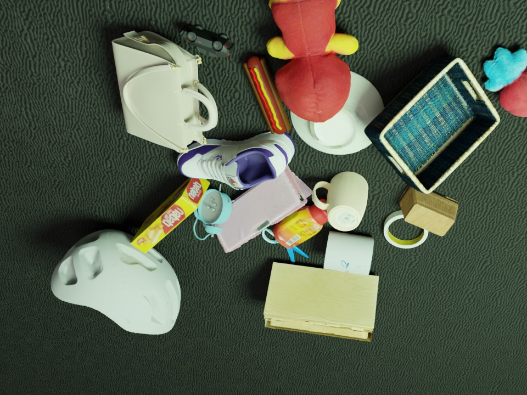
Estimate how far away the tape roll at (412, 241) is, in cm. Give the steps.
Edges: (386, 217), (421, 244)
Real span ≈ 9.5 cm
Span in the image = √((421 − 386)² + (244 − 217)²) = 44 px
Focal length ≈ 500 px
Distance from the camera = focal length × real span ÷ span in the image = 500 × 9.5 ÷ 44 = 108.0 cm
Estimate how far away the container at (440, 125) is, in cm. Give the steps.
Edges: (392, 167), (478, 82)
Real span ≈ 20.4 cm
Span in the image = √((478 − 392)² + (167 − 82)²) = 121 px
Distance from the camera = focal length × real span ÷ span in the image = 500 × 20.4 ÷ 121 = 84.3 cm
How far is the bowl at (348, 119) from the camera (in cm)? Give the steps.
Edges: (304, 142), (379, 93)
Real span ≈ 16.2 cm
Span in the image = √((379 − 304)² + (142 − 93)²) = 90 px
Distance from the camera = focal length × real span ÷ span in the image = 500 × 16.2 ÷ 90 = 90.0 cm
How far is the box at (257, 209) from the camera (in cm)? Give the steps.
Edges: (217, 235), (302, 180)
Real span ≈ 21.7 cm
Span in the image = √((302 − 217)² + (235 − 180)²) = 101 px
Distance from the camera = focal length × real span ÷ span in the image = 500 × 21.7 ÷ 101 = 107.4 cm
